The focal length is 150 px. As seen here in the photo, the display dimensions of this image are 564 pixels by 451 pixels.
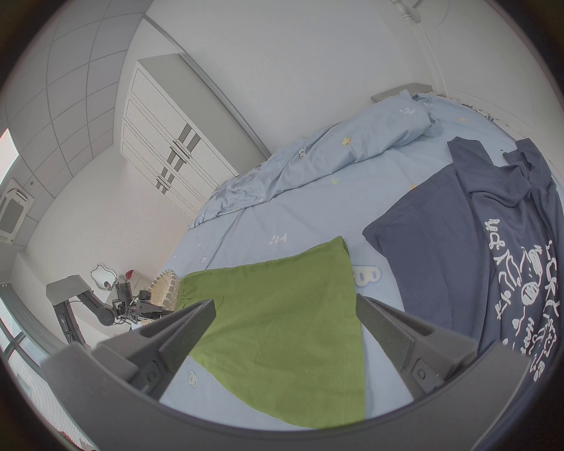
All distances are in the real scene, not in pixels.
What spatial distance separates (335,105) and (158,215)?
124.11 inches

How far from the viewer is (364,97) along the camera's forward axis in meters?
0.904

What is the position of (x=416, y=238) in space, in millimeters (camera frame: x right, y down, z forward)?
(193, 18, 172)

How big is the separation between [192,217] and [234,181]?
5.400 feet

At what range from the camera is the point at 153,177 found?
1.741m

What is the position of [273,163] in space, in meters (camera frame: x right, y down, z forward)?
(-0.036, -0.304, 0.704)

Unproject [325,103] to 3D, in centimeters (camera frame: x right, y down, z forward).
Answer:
(38.1, -104.5, 105.5)

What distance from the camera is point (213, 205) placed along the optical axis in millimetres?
920

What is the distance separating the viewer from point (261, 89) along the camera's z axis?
1.093 m

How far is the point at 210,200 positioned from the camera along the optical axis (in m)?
1.073

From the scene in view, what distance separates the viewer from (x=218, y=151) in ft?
3.848

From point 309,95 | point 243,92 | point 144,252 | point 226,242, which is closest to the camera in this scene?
point 226,242

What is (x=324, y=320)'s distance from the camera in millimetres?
188

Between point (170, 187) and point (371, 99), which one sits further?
point (170, 187)

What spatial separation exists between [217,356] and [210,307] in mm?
238

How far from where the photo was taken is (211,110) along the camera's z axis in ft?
3.746

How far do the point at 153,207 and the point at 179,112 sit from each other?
6.664 feet

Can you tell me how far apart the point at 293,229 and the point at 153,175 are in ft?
7.846

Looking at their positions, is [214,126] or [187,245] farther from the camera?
[214,126]

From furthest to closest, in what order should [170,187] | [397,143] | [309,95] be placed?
[170,187], [309,95], [397,143]

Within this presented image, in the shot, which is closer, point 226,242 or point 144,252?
point 226,242

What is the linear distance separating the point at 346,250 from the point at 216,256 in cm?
47.9

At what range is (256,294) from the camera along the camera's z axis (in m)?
0.284
